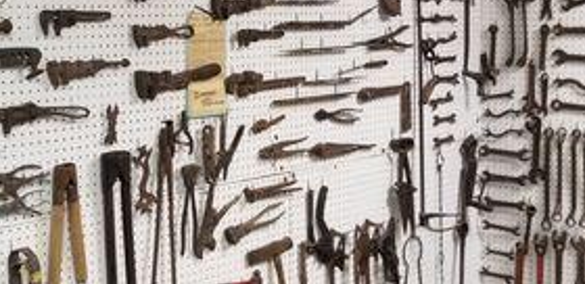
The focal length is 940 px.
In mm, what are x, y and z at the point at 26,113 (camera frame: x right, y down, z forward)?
(-811, -86, 2792)

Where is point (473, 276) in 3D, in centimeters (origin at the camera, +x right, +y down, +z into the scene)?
(93, 70, 504)

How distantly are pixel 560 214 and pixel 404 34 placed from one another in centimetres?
119

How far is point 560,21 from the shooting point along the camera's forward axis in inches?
183

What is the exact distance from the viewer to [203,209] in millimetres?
3457

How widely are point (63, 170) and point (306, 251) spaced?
1.36 meters

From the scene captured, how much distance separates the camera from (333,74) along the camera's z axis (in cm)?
405

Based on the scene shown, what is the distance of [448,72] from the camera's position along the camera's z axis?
475 cm

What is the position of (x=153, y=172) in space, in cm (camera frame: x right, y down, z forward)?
(-49, 11, 326)

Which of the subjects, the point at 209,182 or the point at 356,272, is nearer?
the point at 209,182

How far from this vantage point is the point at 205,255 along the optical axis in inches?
138

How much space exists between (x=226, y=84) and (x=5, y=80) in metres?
0.97

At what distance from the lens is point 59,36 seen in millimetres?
2900

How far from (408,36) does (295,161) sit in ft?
3.24

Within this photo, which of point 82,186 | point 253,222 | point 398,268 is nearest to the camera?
point 82,186

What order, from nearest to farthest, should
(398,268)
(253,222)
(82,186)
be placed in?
(82,186) → (253,222) → (398,268)

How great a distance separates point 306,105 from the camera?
3908 mm

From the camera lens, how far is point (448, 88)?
475cm

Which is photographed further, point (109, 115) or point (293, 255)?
point (293, 255)

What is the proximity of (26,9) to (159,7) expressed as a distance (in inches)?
22.1

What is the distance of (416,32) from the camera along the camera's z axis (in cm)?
453

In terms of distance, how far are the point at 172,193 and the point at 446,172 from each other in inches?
75.3
